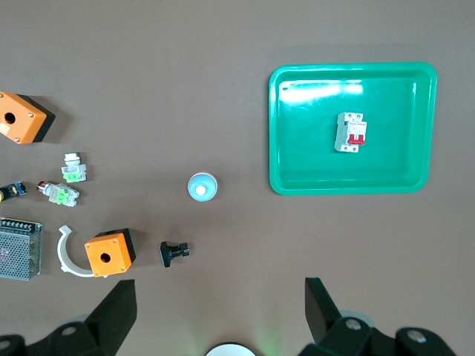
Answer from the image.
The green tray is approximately 33.5 cm in width.
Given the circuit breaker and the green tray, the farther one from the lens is the green tray.
